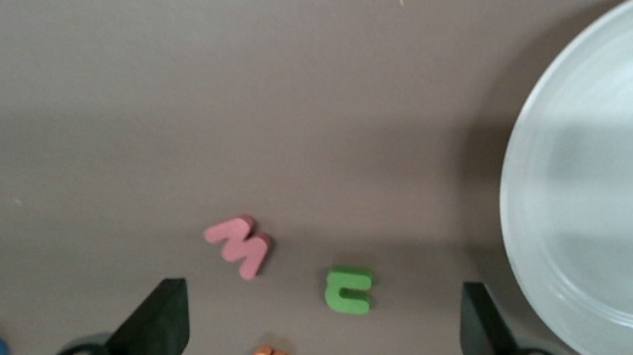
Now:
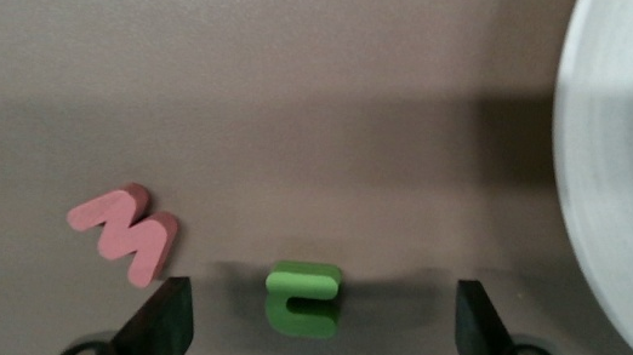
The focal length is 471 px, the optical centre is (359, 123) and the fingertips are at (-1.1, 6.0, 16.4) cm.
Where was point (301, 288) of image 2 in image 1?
[348, 282]
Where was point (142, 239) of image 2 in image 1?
[250, 249]
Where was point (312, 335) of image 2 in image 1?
[354, 311]
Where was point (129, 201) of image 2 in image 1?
[243, 225]
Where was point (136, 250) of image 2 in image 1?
[246, 256]
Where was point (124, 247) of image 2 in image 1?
[238, 254]
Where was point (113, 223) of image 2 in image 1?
[232, 239]
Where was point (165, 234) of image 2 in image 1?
[265, 246]
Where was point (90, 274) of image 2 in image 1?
[216, 271]
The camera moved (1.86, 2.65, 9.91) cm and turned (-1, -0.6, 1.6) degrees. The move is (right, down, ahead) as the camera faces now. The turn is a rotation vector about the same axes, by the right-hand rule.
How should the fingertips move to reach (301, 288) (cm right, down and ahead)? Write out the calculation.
Same point in image 1: (348, 282)
Lens distortion: small
With the camera's turn undone = (348, 282) rotated by (1, 0.6, -1.6) degrees = (357, 273)
Shift in x = 357 - 301 = 56 px
Pixels from centre = 357 - 359 = -2 px
Depth = (focal length * move right - pixels from centre * move ahead) / shift = (471 * 1.86 - (-2) * 9.91) / 56 = (876.06 - (-19.82)) / 56 = 895.88 / 56 = 16.0 cm
Right of the camera = (x - centre x) * depth / focal length = (301 - 359) * 16.0 / 471 = -2.0 cm
Down from the camera = (y - centre y) * depth / focal length = (288 - 123) * 16.0 / 471 = 5.6 cm
Offset = (right, down, depth) - fingertips = (-2.0, 5.6, 16.0) - (-1.1, 6.0, 16.4) = (-0.9, -0.4, -0.4) cm
Between the fingers? yes
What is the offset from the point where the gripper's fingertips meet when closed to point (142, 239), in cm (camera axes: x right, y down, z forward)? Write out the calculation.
Same point in image 1: (250, 249)
Lens distortion: small
With the camera's turn undone = (250, 249) rotated by (1, 0.6, -1.6) degrees = (259, 243)
Shift in x = 259 - 142 = 117 px
Pixels from centre = 259 - 359 = -100 px
Depth = (focal length * move right - pixels from centre * move ahead) / shift = (471 * 1.86 - (-100) * 9.91) / 117 = (876.06 - (-991)) / 117 = 1867.06 / 117 = 16.0 cm
Right of the camera = (x - centre x) * depth / focal length = (142 - 359) * 16.0 / 471 = -7.4 cm
Down from the camera = (y - centre y) * depth / focal length = (239 - 123) * 16.0 / 471 = 3.9 cm
Offset = (right, down, depth) - fingertips = (-7.4, 3.9, 16.0) - (-1.1, 6.0, 16.4) = (-6.3, -2.1, -0.4) cm
Between the fingers? no
